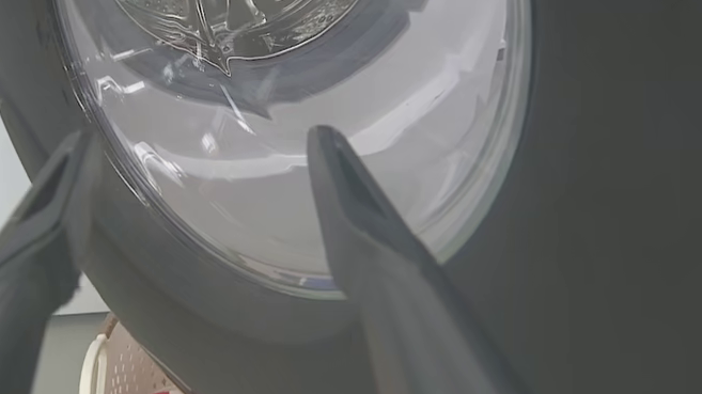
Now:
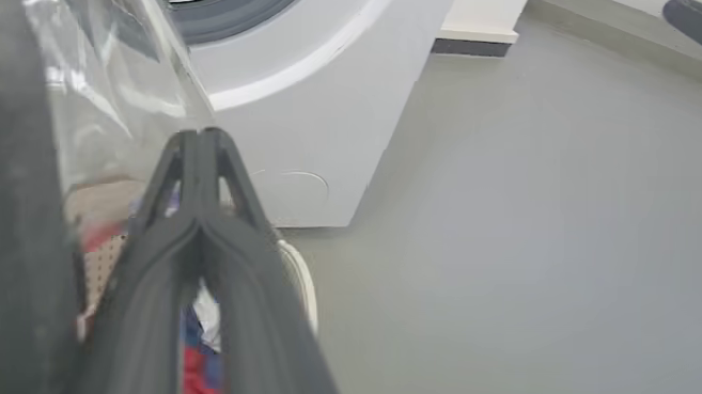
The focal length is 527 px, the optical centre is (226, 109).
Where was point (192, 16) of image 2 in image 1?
[278, 75]
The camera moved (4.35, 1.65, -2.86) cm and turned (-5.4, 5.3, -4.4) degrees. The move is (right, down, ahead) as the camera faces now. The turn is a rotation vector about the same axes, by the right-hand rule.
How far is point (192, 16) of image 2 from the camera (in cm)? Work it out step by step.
Same point in image 1: (278, 75)
Lens distortion: small
Without the rotation = (278, 75) rotated by (5.4, -5.3, 4.4) degrees = (234, 27)
Shift in x = 234 − 192 = 42 px
Pixels from centre = 234 − 226 = 8 px
Depth = (focal length × move right − pixels from centre × move ahead) ÷ shift = (527 × 4.35 − 8 × (-2.86)) ÷ 42 = (2292.45 − (-22.88)) ÷ 42 = 2315.33 ÷ 42 = 55.1 cm
